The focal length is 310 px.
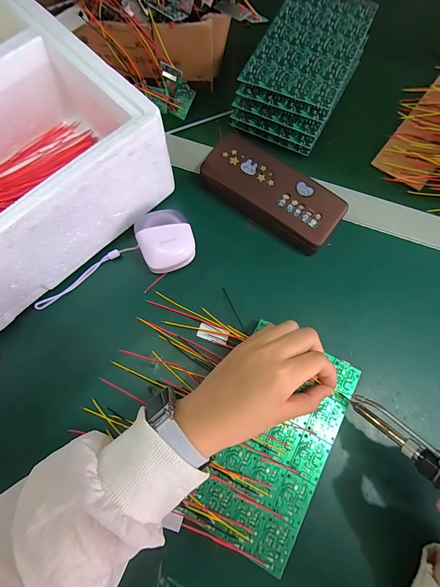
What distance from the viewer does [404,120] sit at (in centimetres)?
38.4

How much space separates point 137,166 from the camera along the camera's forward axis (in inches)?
10.78

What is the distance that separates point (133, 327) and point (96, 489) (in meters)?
0.140

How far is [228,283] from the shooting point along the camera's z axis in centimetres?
32.1

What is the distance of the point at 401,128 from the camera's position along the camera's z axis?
1.248 ft

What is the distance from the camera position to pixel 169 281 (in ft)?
1.060

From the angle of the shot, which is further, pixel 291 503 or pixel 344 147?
pixel 344 147

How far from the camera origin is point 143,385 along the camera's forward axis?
29.3cm

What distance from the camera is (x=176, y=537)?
25.7 cm

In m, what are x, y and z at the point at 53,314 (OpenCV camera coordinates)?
(-0.170, 0.022, 0.315)

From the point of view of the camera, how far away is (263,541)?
243mm

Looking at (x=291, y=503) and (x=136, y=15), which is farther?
(x=136, y=15)

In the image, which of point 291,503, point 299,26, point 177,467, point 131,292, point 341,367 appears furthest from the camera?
point 299,26

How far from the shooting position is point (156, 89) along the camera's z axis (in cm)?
38.4

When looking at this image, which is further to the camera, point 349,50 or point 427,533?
point 349,50

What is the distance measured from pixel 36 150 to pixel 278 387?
350 millimetres

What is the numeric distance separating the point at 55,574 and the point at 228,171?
0.351 meters

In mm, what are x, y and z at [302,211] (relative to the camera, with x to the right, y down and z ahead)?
(83, -82, 308)

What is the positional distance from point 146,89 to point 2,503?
0.439 meters

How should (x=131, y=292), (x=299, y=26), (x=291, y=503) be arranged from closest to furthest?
(x=291, y=503)
(x=131, y=292)
(x=299, y=26)

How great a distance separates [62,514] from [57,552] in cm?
2.1

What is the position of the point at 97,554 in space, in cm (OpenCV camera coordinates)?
(-8.2, 17.5, 20.7)

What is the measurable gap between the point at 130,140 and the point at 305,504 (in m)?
0.326
